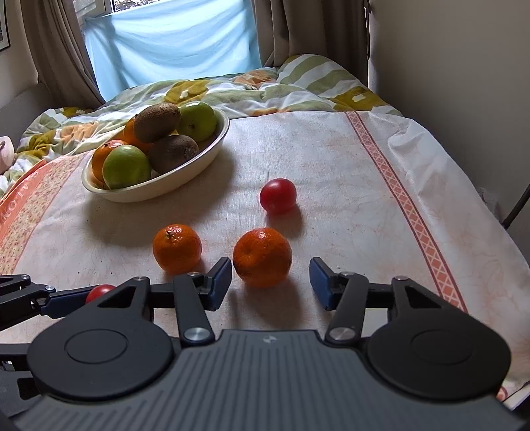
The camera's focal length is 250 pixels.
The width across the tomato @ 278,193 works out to 31 mm.
